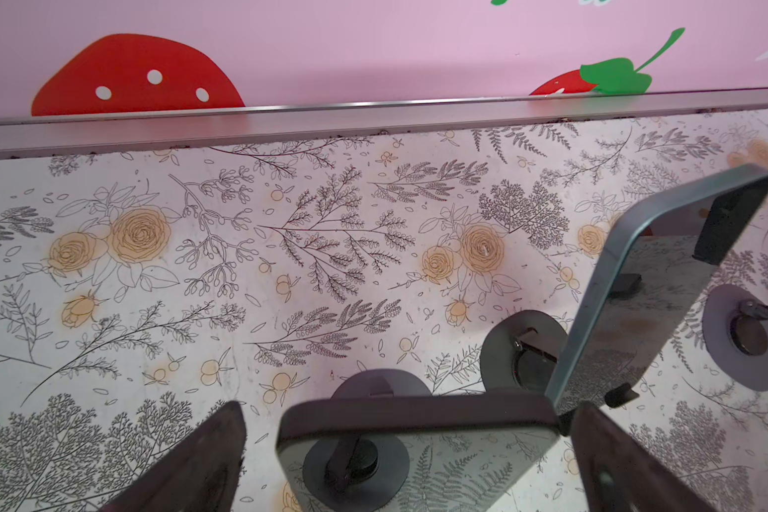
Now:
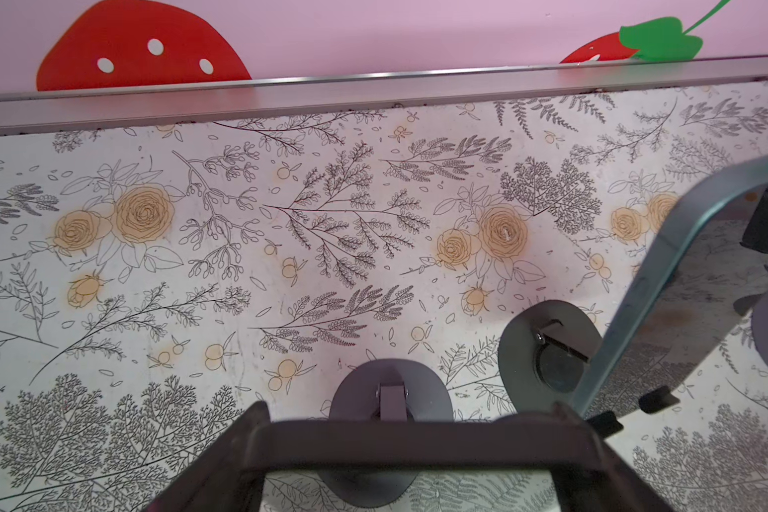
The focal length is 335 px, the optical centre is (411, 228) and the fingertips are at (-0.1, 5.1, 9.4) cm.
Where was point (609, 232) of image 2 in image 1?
[576, 247]
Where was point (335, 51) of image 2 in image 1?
[325, 82]
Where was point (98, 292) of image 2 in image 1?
[93, 311]
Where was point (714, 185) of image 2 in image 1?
[642, 208]
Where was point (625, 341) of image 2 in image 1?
[585, 338]
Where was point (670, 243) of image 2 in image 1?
[613, 255]
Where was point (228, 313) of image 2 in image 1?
[224, 329]
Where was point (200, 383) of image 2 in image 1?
[195, 398]
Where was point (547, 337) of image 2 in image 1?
[524, 344]
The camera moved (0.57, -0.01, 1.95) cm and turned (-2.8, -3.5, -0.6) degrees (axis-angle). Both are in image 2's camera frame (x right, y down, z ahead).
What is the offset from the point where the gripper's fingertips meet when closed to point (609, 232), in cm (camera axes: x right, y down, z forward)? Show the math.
Same point in image 1: (576, 247)
Lens distortion: small
Without the rotation = (576, 247) rotated by (2.8, 3.5, 0.6) degrees = (602, 233)
Shift in x = 602 - 609 = -7 px, too small to triangulate
Depth ≈ 27.2 cm
Right of the camera = (x - centre x) * depth / focal length = (609 - 411) * 27.2 / 335 = 16.1 cm
Down from the camera = (y - centre y) * depth / focal length = (232 - 228) * 27.2 / 335 = 0.3 cm
From the fingertips = (right, down, depth) - fingertips = (16.1, 0.3, 27.2) - (-0.1, 5.1, 9.4) = (16.2, -4.8, 17.8) cm
Would the fingertips close on that exact spot? no
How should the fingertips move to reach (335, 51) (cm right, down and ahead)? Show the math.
Same point in image 1: (325, 82)
Lens distortion: small
Without the rotation = (325, 82) rotated by (2.8, 3.5, 0.6) degrees = (346, 63)
Shift in y = 63 - 51 = 12 px
Pixels from centre = 63 - 228 = -165 px
Depth = (focal length * move down - pixels from centre * move ahead) / shift = (335 * (-0.01) - (-165) * 1.95) / 12 = (-3.35 - (-321.75)) / 12 = 318.4 / 12 = 26.5 cm
Right of the camera ≈ -6.1 cm
Down from the camera ≈ -13.2 cm
From the fingertips = (right, down, depth) - fingertips = (-6.1, -13.2, 26.5) - (-0.1, 5.1, 9.4) = (-6.0, -18.3, 17.1) cm
Would the fingertips close on that exact spot? no
